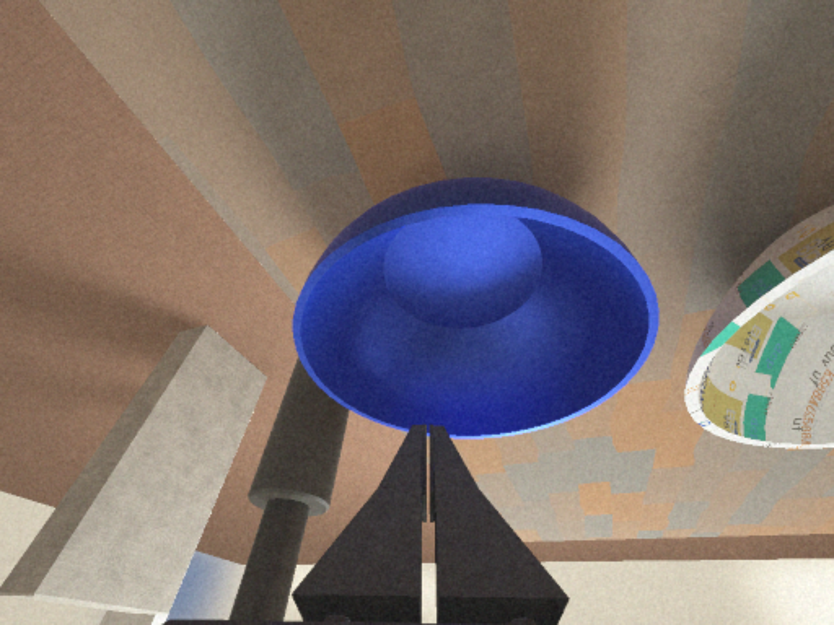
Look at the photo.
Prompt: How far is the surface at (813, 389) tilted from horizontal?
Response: 48 deg.

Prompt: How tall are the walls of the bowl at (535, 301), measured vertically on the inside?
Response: 0.051 meters.

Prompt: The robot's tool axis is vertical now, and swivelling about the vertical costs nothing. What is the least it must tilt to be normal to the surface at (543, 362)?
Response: 64 deg.

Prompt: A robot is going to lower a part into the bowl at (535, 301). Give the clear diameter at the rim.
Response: 0.123 meters.

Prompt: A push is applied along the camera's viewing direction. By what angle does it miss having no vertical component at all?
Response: 45 deg.

